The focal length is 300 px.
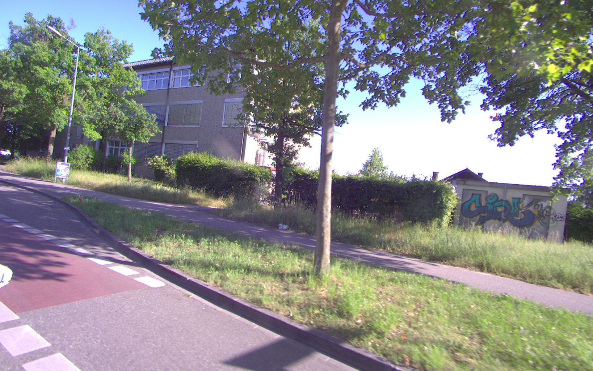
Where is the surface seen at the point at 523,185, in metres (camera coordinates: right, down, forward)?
(11.59, -0.44, 15.62)

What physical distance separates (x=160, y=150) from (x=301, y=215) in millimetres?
24259

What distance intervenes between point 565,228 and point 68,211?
2332cm

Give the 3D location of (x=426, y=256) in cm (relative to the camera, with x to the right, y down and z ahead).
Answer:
(349, 163, 825)

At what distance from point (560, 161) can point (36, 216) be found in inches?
754

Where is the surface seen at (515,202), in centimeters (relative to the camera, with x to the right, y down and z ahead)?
(1132, 42, 1583)

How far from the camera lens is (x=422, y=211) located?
13189 mm

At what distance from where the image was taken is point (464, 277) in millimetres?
6611

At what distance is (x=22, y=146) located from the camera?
120 ft

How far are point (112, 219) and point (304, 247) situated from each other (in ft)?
17.7

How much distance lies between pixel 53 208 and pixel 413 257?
11749 mm

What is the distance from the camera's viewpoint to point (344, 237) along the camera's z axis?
9550mm

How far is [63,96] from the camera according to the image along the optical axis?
74.2ft

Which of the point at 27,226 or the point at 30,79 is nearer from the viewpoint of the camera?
the point at 27,226

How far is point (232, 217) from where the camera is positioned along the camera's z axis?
1160cm

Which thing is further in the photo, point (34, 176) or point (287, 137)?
point (34, 176)

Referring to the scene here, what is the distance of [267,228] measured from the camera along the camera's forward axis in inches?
412

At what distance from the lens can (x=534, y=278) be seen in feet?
23.1

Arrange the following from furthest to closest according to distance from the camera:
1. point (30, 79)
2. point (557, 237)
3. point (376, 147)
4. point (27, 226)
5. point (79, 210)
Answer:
point (376, 147)
point (30, 79)
point (557, 237)
point (79, 210)
point (27, 226)

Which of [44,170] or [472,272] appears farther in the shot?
[44,170]

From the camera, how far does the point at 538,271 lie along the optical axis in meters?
7.16

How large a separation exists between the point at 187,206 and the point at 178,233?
7.57 m

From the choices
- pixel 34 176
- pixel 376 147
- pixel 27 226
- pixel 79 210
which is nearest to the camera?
pixel 27 226
